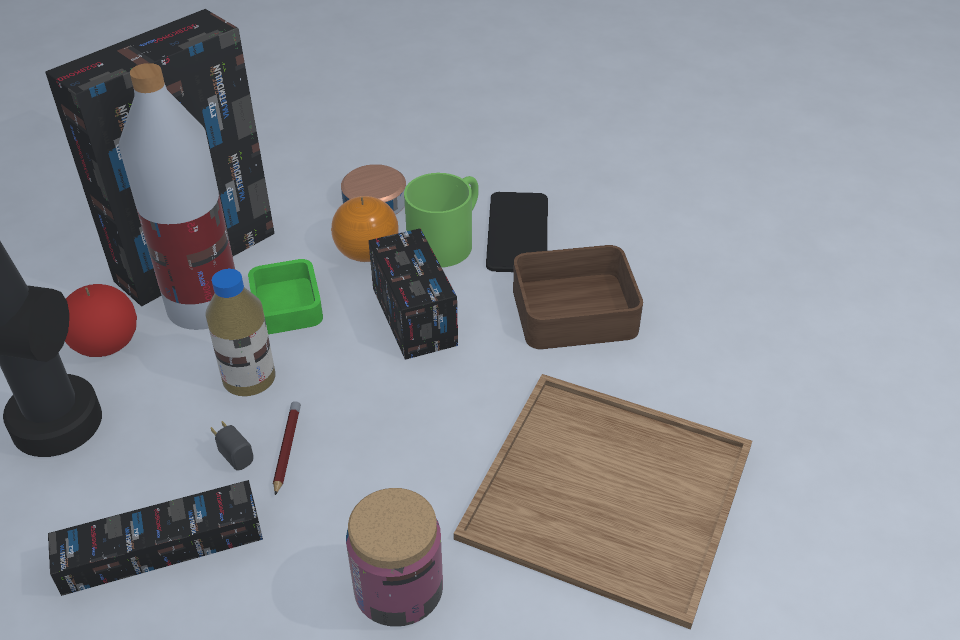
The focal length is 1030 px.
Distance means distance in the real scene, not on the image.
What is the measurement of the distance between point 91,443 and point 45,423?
5.1 centimetres

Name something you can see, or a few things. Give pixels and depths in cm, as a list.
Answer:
- mug (443, 225): 122.7 cm
- phone (515, 228): 131.5 cm

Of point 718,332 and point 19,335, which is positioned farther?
point 718,332

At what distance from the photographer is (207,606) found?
3.054 feet

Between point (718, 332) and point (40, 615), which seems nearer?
point (40, 615)

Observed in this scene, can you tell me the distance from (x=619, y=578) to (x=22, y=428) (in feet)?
2.004

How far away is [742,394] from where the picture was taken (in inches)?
44.03

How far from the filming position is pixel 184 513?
37.77 inches

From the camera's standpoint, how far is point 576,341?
116.8 cm

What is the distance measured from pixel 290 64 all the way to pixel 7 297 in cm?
81.1

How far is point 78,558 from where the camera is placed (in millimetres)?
924

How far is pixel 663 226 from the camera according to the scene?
1.331 m

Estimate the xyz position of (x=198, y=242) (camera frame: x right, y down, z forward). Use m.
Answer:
(-0.304, -0.084, 1.111)

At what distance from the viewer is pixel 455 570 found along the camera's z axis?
3.143 ft

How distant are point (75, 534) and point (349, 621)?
0.870 ft

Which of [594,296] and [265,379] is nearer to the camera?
[265,379]

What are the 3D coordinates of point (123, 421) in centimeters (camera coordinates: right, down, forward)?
(-37.8, 10.8, 109.1)

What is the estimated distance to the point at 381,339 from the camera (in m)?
1.180
